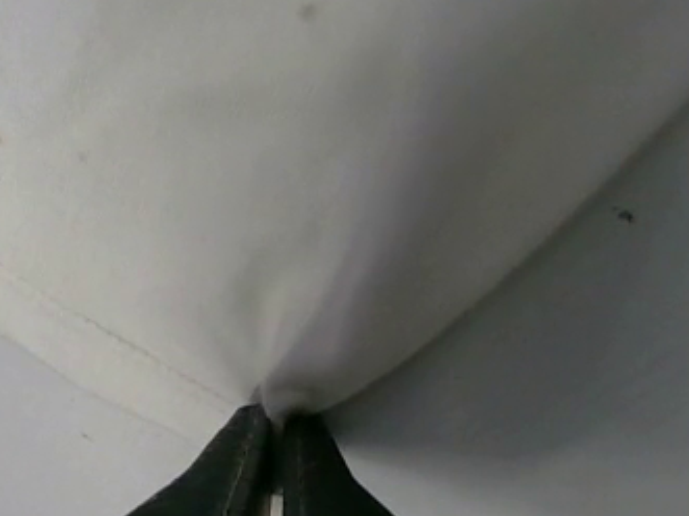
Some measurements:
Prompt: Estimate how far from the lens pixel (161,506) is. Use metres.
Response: Approximately 0.094 metres.

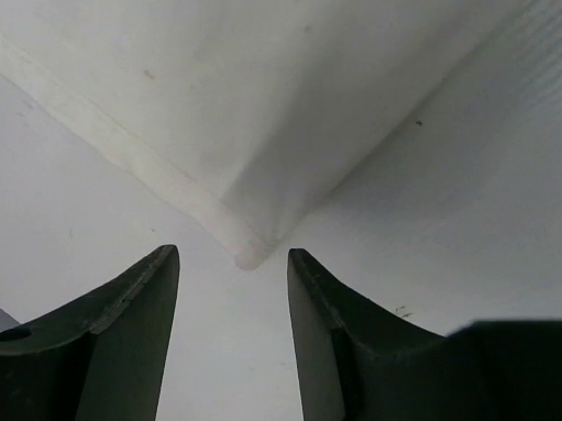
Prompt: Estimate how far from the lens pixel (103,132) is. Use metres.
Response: Approximately 0.178 metres.

